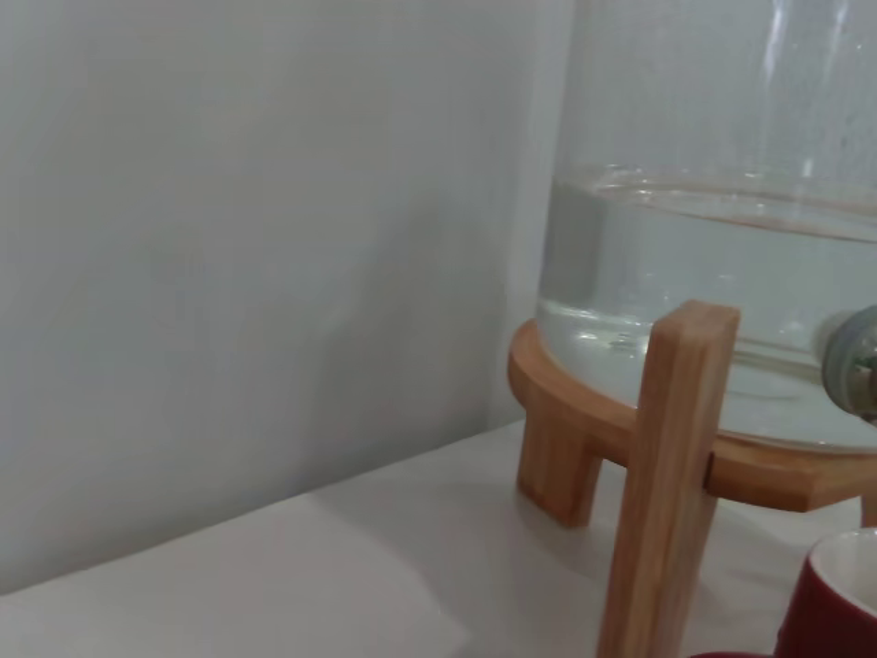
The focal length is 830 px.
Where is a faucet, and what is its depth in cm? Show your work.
Location: (855, 361)
Edges: (848, 317), (848, 411)
Apparent span = 411 - 317 = 94 px
True span ≈ 2.5 cm
Depth = focal length * true span / apparent span = 830 * 2.5 / 94 = 22.1 cm
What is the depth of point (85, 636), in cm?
28.2
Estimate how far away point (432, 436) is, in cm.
44.4
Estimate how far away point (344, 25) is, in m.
0.331
